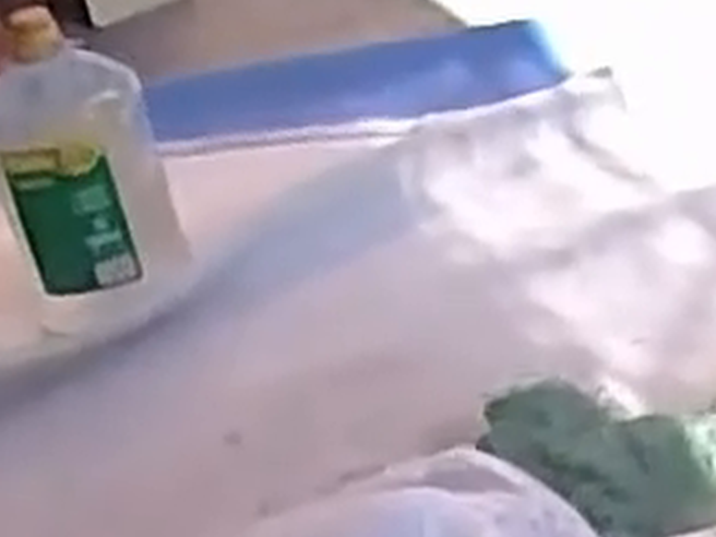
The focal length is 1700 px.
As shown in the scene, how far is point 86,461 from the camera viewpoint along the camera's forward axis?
1625 mm

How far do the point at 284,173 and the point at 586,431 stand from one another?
917 mm

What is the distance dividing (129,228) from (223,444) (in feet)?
1.05

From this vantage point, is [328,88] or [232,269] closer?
[232,269]

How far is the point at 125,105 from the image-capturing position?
1.73 metres

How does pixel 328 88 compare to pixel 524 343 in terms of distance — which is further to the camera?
pixel 328 88

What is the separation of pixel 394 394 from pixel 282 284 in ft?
0.72

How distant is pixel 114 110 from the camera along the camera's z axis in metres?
1.73

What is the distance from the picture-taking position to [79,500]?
1.59 meters

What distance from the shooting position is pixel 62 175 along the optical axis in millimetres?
1753

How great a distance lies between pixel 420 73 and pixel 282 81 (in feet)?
0.64

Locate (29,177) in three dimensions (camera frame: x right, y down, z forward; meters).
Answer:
(-0.331, -0.093, 1.753)

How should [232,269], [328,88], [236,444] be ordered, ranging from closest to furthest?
[236,444]
[232,269]
[328,88]

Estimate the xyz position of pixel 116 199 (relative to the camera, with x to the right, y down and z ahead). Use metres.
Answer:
(-0.251, -0.073, 1.808)

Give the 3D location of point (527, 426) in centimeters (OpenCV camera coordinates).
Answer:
(13.2, 12.3, 132.5)

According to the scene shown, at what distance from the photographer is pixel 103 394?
1.69 m

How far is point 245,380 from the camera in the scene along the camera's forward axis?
1645 millimetres

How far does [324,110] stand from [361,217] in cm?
55.9

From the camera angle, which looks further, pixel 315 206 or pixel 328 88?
pixel 328 88

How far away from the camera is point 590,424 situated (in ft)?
4.35

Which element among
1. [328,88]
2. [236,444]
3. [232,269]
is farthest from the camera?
[328,88]

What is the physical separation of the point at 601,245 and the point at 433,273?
0.579ft

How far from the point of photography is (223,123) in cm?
236.9
